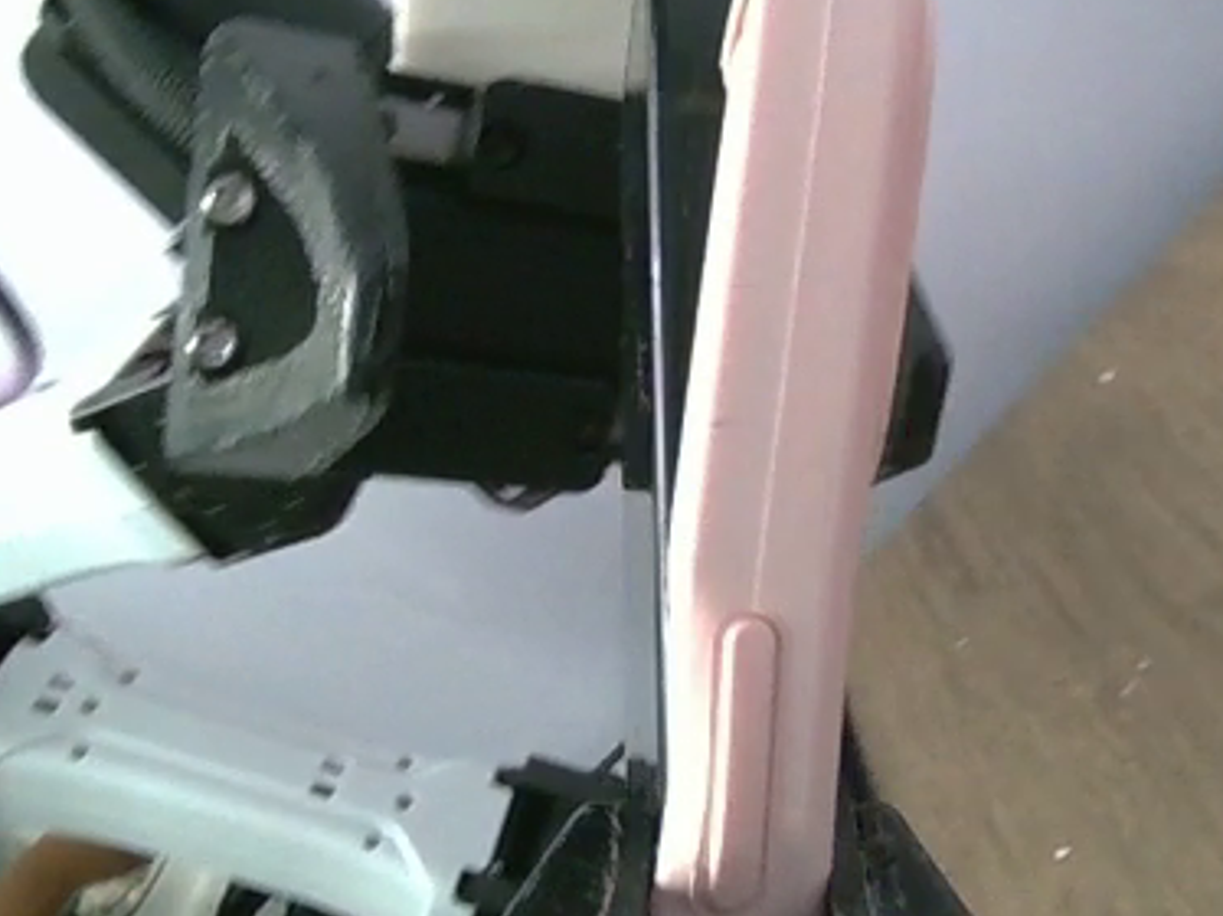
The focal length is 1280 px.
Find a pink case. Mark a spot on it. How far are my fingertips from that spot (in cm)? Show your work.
Where the fingertips would meet: pixel (737, 879), depth ≈ 9.5 cm
Pink case: pixel (828, 50), depth ≈ 7.7 cm
Ahead = object depth - fingertip depth = 7.7 - 9.5 = -1.8 cm
Right of the fingertips ≈ 0.5 cm
Down from the fingertips ≈ -5.7 cm
Distance = √(ahead² + right² + down²) = √((-1.8)² + 0.5² + (-5.7)²) = 6.0 cm
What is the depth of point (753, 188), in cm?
7.6
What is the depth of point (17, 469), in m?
0.353
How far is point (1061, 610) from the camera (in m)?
0.554
